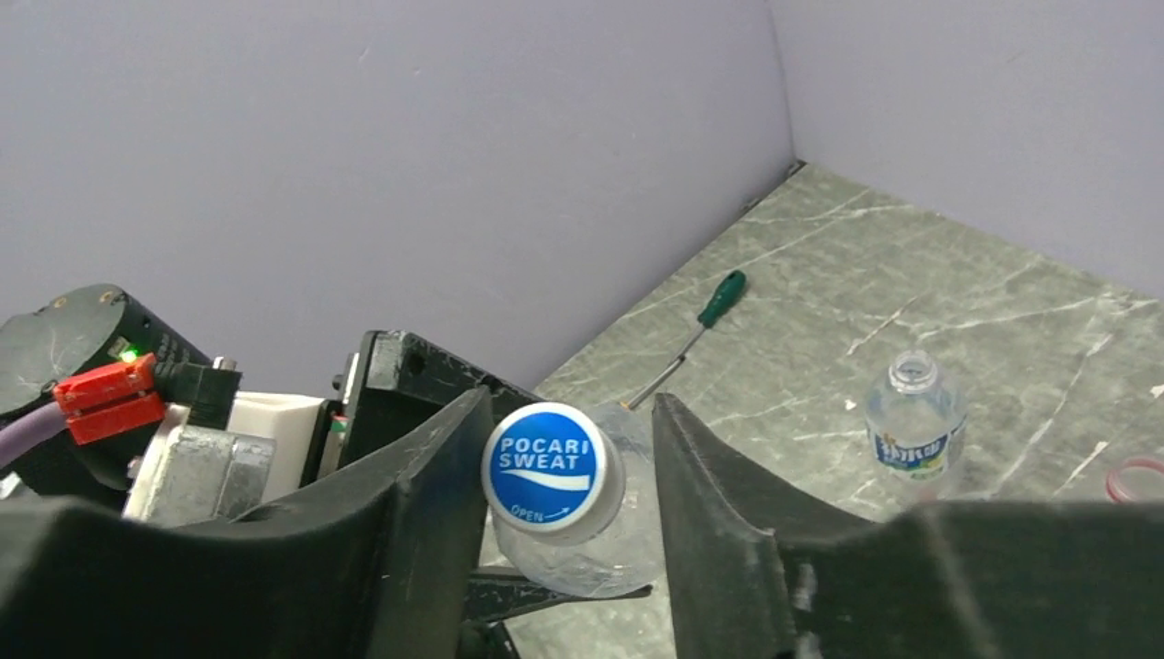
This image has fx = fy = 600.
> need width of the blue cap at column 551, row 466
1. 16 millimetres 2. 33 millimetres
2. 33 millimetres
> I want to know how far the green-handled screwdriver at column 729, row 291 is from the camera.
1. 168 millimetres 2. 79 millimetres 3. 360 millimetres 4. 771 millimetres
4. 771 millimetres
> For the log: distance between the green-handled screwdriver at column 729, row 291 and the blue-labelled bottle at column 914, row 401?
1. 569 millimetres 2. 361 millimetres 3. 899 millimetres
2. 361 millimetres
